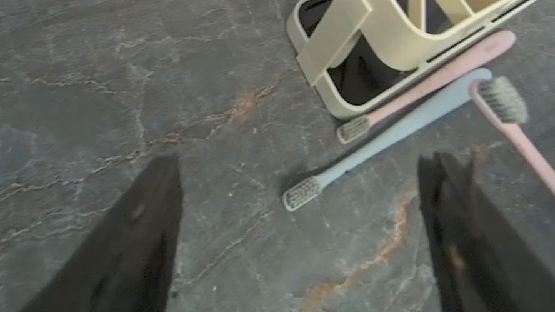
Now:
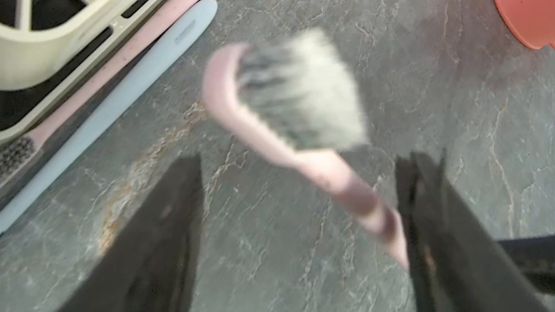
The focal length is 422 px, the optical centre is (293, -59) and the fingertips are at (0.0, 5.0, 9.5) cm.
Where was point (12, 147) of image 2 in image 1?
[357, 119]
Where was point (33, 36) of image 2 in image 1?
[427, 35]
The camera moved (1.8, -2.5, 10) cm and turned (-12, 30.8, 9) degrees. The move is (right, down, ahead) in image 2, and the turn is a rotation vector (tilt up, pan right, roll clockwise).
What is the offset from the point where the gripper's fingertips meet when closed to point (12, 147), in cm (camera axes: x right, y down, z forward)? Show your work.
Match in image 1: (357, 119)
Lens distortion: small
With the camera's turn undone = (357, 119) rotated by (12, -30.8, -9) degrees = (146, 33)
Shift in x = 146 - 12 = 134 px
Pixels from centre = 146 - 293 = -147 px
Depth = (focal length · move right - pixels from centre · move ahead) / shift = (422 · 1.8 - (-147) · 10) / 134 = (759.6 - (-1470)) / 134 = 2229.6 / 134 = 16.6 cm
Right of the camera ≈ -11.1 cm
Down from the camera ≈ 7.6 cm
From the fingertips = (right, down, depth) - fingertips = (-11.1, 7.6, 16.6) - (0.0, 5.0, 9.5) = (-11.1, 2.6, 7.1) cm
Would the fingertips close on that exact spot? no
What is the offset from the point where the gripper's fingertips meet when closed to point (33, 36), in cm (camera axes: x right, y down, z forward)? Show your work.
Match in image 1: (427, 35)
Lens distortion: small
With the camera's turn undone = (427, 35) rotated by (12, -30.8, -9) degrees = (199, -61)
Shift in x = 199 - 33 = 166 px
Pixels from centre = 199 - 293 = -94 px
Depth = (focal length · move right - pixels from centre · move ahead) / shift = (422 · 1.8 - (-94) · 10) / 166 = (759.6 - (-940)) / 166 = 1699.6 / 166 = 10.2 cm
Right of the camera ≈ -6.3 cm
Down from the camera ≈ 2.1 cm
From the fingertips = (right, down, depth) - fingertips = (-6.3, 2.1, 10.2) - (0.0, 5.0, 9.5) = (-6.3, -2.9, 0.7) cm
Would the fingertips close on that exact spot? no
